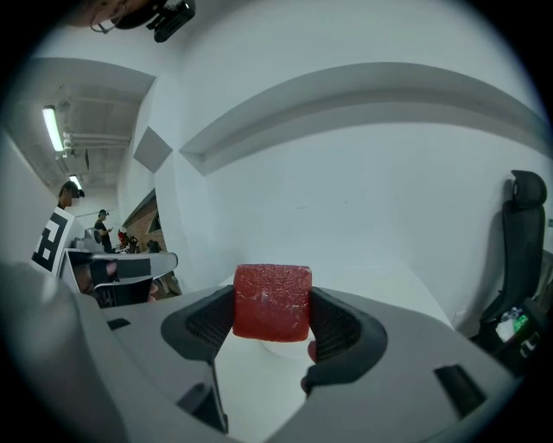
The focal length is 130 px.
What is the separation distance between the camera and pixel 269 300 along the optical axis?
0.275ft

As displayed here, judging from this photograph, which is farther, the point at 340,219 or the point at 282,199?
the point at 282,199

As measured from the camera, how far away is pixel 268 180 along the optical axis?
1.802ft

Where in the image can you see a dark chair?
(520, 227)

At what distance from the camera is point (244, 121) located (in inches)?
19.59

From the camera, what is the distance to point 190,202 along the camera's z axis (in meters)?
0.658

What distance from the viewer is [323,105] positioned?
0.396 meters

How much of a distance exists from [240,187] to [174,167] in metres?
0.403

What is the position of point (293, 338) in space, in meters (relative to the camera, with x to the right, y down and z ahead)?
(0.013, 0.088, 0.078)

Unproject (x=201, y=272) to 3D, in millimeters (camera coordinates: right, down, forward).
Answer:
(-450, 311, 696)

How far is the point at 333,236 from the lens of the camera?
1.558 feet

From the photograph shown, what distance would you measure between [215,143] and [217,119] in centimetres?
20.1

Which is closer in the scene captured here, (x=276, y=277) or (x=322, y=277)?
(x=276, y=277)

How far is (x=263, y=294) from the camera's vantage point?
8.5cm

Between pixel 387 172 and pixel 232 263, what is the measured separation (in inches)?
33.77

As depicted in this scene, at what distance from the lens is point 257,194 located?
0.584 metres

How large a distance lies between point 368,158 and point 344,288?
44.9 centimetres
